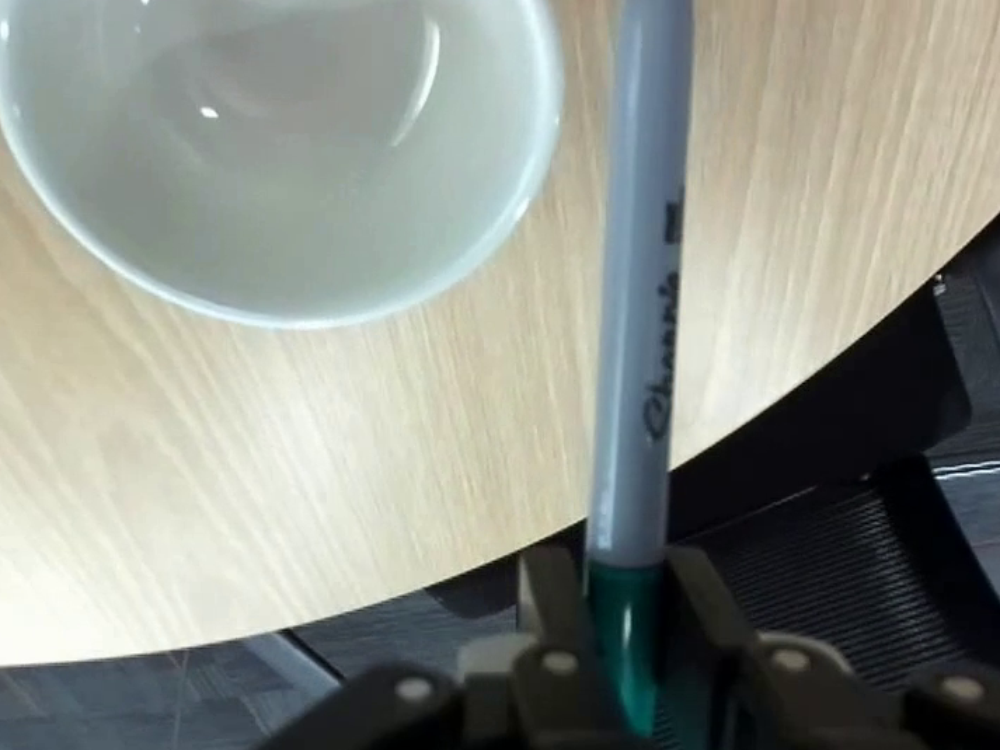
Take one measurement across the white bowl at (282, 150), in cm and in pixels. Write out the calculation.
Actual size ~ 12.8 cm
Edges: (18, 163), (547, 163)
Size in the image = 547 - 18 = 529 px
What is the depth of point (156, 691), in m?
2.23
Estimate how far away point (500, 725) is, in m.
0.12
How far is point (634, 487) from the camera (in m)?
0.16
